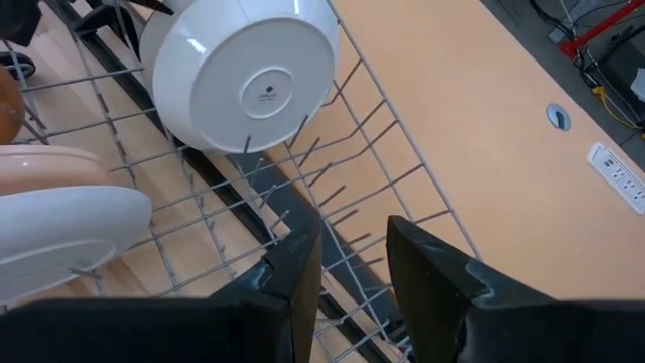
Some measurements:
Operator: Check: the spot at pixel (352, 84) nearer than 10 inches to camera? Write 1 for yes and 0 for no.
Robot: 0
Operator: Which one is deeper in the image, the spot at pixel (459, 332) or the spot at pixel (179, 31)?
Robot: spot at pixel (179, 31)
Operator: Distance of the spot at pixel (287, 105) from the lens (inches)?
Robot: 15
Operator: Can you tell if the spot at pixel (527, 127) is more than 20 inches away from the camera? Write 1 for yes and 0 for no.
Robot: 1
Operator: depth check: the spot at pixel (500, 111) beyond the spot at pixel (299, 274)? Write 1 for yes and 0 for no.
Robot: 1
